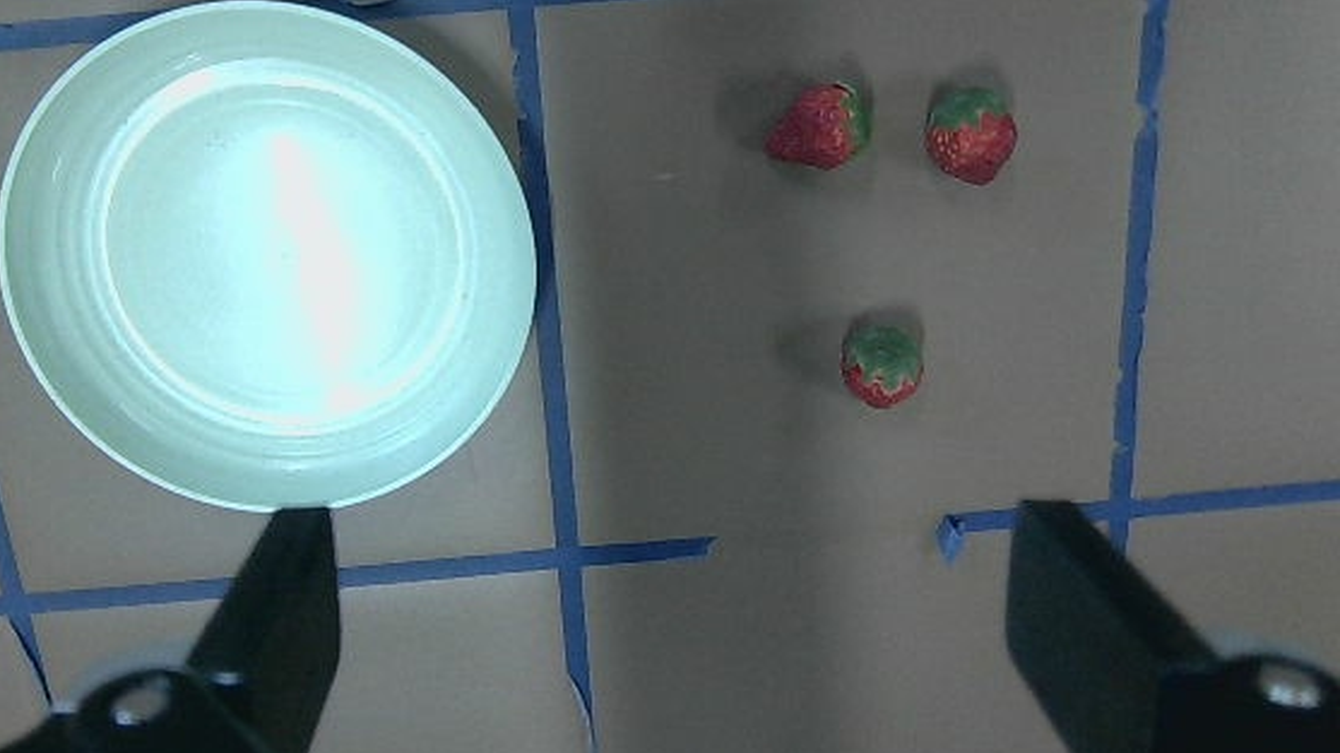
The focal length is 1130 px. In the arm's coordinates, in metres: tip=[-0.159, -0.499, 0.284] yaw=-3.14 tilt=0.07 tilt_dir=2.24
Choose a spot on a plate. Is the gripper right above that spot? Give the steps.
Plate: pixel (268, 277)
Where the gripper would land: (601, 171)
Error right in the image ≈ -0.129 m
Error up in the image ≈ -0.038 m
Image right, in the arm's axes = (cos(yaw), sin(yaw)) = (cos(-3.14), sin(-3.14)) = (-1.000, -0.002)
Image up, in the arm's axes = (-sin(yaw), cos(yaw)) = (0.002, -1.000)
Move = error right × image right + error up × image up = -0.129 × (-1.000, -0.002) + (-0.038) × (0.002, -1.000) = (0.129, 0.038) m
Goal = tip + move = (-0.159, -0.499) + (0.129, 0.038) = (-0.030, -0.461) m
Distance to move = √(0.129² + 0.038²) = 0.134 m
Lined up (within 0.02 m)? 0.134 ≥ 0.02, so no
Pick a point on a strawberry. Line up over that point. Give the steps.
Strawberry: pixel (973, 133)
Where the gripper would land: (601, 171)
Error right in the image ≈ 0.134 m
Error up in the image ≈ 0.016 m
Image right, in the arm's axes = (cos(yaw), sin(yaw)) = (cos(-3.14), sin(-3.14)) = (-1.000, -0.002)
Image up, in the arm's axes = (-sin(yaw), cos(yaw)) = (0.002, -1.000)
Move = error right × image right + error up × image up = 0.134 × (-1.000, -0.002) + 0.016 × (0.002, -1.000) = (-0.134, -0.016) m
Goal = tip + move = (-0.159, -0.499) + (-0.134, -0.016) = (-0.293, -0.515) m
Distance to move = √((-0.134)² + (-0.016)²) = 0.135 m
Lined up already (within 0.02 m)? 0.135 ≥ 0.02, so no
